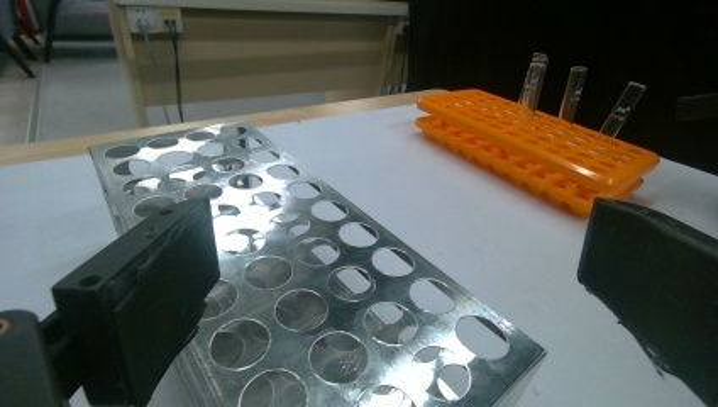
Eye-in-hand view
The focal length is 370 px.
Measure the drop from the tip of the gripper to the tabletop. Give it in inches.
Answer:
approximately 4.3 inches
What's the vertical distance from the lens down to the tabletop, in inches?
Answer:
approximately 6.9 inches
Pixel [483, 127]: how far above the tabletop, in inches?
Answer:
approximately 1.9 inches
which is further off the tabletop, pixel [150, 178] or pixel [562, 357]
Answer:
pixel [150, 178]
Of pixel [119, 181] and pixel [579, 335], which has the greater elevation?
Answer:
pixel [119, 181]
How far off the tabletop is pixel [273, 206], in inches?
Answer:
approximately 2.8 inches
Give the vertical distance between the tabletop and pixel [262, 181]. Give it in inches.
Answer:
approximately 2.8 inches
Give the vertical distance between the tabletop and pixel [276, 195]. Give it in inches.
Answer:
approximately 2.8 inches
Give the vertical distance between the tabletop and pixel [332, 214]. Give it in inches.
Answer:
approximately 2.8 inches
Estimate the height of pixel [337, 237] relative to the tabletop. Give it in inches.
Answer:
approximately 2.8 inches
